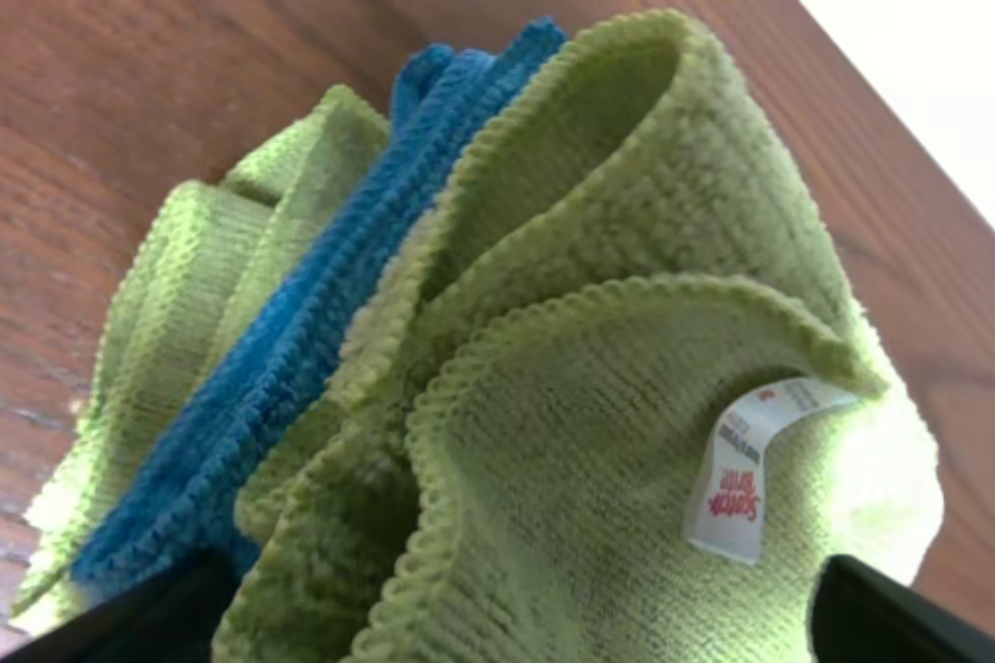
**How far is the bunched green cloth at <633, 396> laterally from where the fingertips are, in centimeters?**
right 1.8

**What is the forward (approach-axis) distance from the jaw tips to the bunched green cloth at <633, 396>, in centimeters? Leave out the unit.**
1.2

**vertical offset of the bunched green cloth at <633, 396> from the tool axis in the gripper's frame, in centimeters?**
up 2.5

